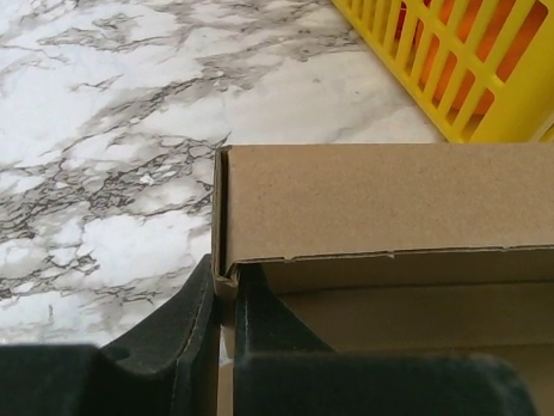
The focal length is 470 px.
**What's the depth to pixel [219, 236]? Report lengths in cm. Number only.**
10.1

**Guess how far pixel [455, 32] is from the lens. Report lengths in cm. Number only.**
22.8

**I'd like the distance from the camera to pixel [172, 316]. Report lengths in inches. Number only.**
3.7

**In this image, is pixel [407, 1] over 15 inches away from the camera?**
nope

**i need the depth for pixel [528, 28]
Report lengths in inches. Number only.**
7.6

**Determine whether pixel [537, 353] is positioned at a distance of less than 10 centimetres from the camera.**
nope

